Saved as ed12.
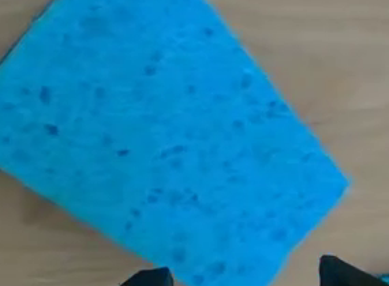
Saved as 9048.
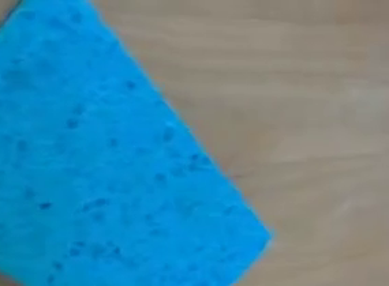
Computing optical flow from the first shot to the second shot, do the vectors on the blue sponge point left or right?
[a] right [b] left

b

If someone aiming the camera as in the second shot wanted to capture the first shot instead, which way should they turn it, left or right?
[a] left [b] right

a

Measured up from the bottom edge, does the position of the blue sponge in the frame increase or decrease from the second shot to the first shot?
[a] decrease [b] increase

b

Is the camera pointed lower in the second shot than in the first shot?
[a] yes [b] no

b

